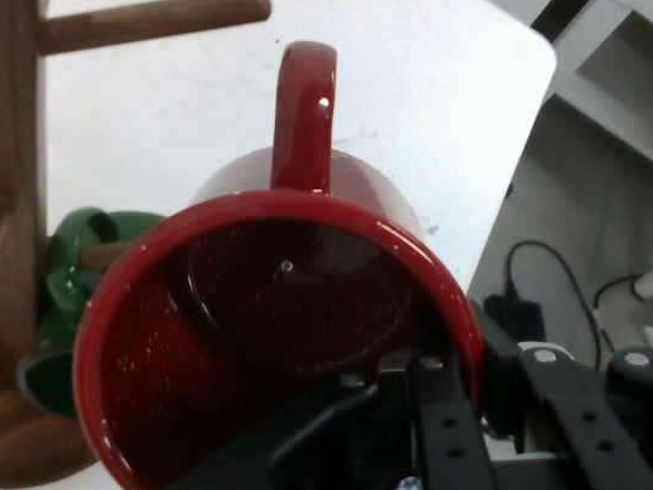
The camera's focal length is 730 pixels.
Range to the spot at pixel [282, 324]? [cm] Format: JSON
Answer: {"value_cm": 23.5}
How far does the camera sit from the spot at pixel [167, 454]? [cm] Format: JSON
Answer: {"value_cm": 18.9}
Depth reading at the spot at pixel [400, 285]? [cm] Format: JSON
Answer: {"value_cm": 22.2}
